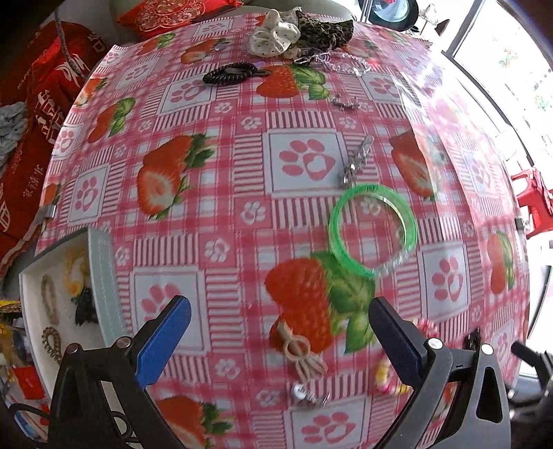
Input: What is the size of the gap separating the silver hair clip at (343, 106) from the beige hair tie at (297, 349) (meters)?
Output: about 0.212m
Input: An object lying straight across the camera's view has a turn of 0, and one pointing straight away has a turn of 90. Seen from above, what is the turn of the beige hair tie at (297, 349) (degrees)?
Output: about 61 deg
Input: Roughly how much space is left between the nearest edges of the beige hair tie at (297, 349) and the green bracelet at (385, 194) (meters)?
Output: about 0.060m
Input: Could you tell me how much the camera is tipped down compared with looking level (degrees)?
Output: about 74 deg
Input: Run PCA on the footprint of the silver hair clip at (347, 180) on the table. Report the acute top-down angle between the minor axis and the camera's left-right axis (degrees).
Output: about 34 deg
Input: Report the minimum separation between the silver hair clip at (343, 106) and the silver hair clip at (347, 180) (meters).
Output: about 0.039m
